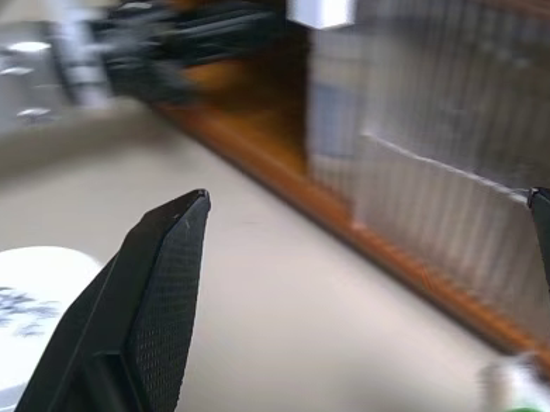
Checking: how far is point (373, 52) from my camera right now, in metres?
The depth is 0.24 m.
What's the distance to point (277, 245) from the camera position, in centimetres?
Somewhere near 32 cm.
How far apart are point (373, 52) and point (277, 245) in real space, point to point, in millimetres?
Straight line: 127 mm.
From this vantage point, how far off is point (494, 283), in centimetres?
About 24 cm.
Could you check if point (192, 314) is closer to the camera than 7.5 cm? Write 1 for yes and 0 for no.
0
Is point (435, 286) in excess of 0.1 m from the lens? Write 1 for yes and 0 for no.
1
